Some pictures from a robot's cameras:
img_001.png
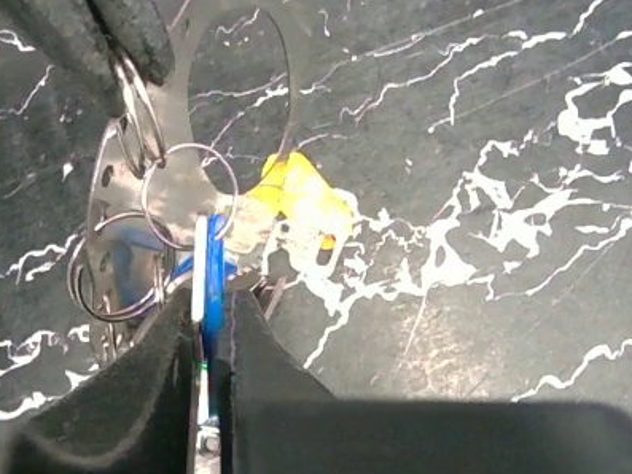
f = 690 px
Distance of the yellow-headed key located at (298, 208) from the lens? Roughly 30.0 cm
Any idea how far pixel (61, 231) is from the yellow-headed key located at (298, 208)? Roughly 10.8 cm
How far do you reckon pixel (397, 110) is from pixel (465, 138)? Roughly 3.2 cm
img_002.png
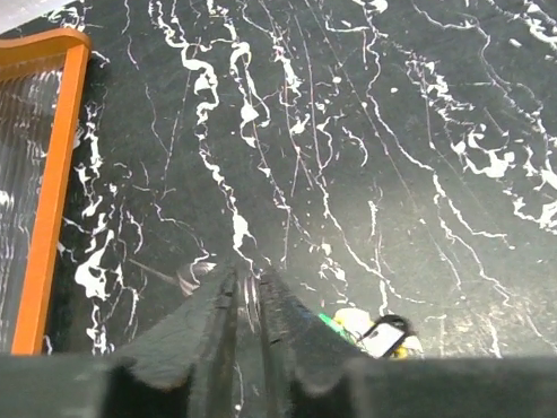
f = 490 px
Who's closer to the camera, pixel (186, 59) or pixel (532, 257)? Pixel (532, 257)
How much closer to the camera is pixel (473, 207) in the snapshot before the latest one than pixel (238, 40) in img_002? 16.2 cm
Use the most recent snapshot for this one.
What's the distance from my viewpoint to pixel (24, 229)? Roughly 41.2 cm
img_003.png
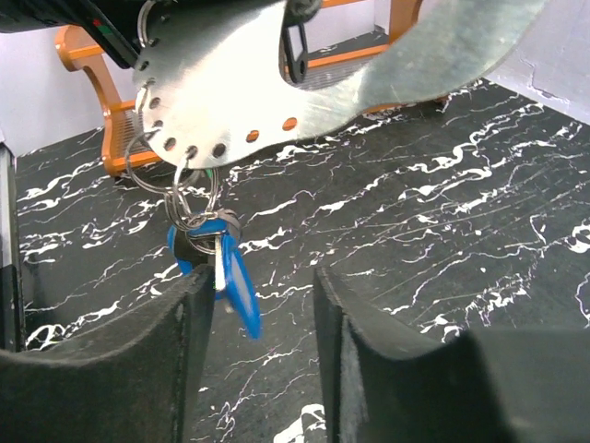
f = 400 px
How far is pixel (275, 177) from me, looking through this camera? Roughly 50.9 cm
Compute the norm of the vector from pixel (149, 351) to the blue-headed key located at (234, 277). Roughly 5.8 cm
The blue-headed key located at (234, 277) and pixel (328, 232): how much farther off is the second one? Roughly 30.6 cm
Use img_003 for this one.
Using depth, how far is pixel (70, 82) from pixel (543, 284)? Roughly 69.9 cm
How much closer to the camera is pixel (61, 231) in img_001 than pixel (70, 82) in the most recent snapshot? 32.3 cm
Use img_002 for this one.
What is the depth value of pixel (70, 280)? Roughly 38.2 cm
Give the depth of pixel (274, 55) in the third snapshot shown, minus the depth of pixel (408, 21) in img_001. -21.2 cm
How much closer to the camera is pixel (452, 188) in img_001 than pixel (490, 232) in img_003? 11.4 cm
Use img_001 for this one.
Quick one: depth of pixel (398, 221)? Roughly 30.0 cm
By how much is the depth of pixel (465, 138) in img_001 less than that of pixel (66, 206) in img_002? 11.2 cm
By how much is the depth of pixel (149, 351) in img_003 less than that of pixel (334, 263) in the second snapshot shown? 27.3 cm
